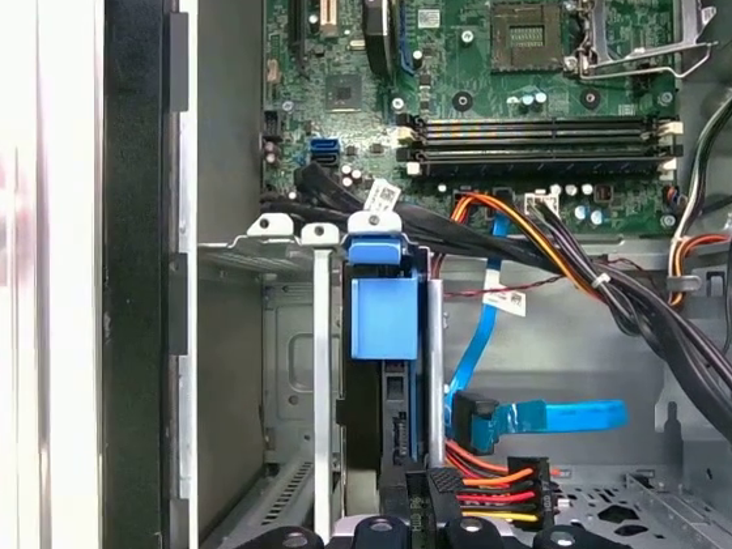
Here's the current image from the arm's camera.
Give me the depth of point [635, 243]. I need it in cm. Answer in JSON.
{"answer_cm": 30}
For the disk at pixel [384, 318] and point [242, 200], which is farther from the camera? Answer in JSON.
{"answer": "point [242, 200]"}
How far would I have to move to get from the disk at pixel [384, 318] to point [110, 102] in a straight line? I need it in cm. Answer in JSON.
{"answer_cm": 11}
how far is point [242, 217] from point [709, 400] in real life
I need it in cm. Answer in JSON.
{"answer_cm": 22}
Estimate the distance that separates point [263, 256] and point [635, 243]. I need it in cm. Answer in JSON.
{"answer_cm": 22}
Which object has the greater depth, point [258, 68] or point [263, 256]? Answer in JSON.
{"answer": "point [258, 68]"}
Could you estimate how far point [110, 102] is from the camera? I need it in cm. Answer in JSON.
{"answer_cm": 16}
